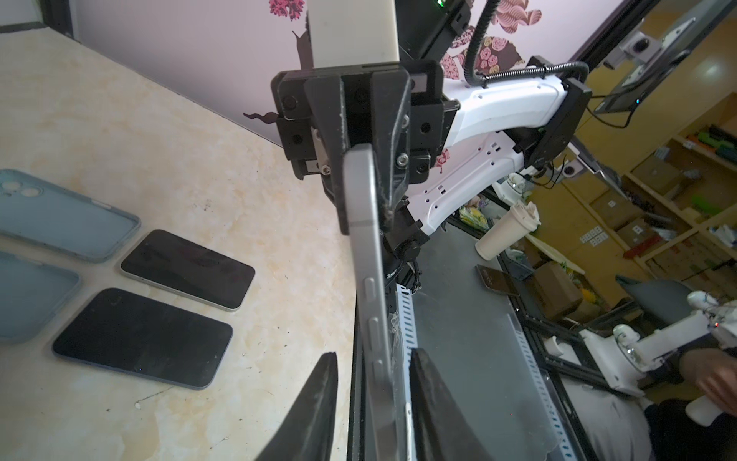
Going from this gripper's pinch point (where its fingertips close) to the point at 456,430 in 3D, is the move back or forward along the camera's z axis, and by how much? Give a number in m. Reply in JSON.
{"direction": "back", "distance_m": 0.035}

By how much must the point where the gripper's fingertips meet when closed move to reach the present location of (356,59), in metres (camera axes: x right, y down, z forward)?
(-0.009, -0.138, 0.054)

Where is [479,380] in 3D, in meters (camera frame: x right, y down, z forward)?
(0.215, 0.298, 0.515)

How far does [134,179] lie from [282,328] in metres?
0.320

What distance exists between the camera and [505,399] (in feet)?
1.698

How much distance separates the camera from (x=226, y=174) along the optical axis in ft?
1.685

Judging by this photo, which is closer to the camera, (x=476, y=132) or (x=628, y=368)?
(x=476, y=132)

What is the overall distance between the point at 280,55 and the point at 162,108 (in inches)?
10.80

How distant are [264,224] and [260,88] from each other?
367 millimetres

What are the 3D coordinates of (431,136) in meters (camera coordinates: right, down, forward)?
(0.040, -0.052, 0.171)

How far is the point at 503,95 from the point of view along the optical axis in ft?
0.973

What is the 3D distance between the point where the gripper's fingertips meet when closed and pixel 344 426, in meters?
0.322

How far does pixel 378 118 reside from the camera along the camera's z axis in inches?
4.78

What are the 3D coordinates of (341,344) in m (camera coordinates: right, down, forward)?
(-0.047, 0.184, 0.413)

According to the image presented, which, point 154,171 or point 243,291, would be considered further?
point 154,171

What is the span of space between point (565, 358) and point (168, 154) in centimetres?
103.6

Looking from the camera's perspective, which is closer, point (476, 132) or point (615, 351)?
point (476, 132)

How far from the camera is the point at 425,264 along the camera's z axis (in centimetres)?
67.4

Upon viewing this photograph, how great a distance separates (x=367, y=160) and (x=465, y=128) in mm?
262

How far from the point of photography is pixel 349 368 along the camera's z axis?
395mm

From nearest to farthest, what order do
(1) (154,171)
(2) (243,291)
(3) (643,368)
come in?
(2) (243,291)
(1) (154,171)
(3) (643,368)

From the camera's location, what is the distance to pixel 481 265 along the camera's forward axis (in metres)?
0.807

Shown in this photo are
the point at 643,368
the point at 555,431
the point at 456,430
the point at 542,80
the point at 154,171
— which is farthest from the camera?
the point at 643,368

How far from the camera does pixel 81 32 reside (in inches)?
22.67

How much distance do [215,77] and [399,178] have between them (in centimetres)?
69.1

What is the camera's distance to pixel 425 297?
1.934 ft

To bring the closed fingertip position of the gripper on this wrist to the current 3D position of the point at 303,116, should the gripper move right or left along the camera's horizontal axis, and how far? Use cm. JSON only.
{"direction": "left", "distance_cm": 4.0}
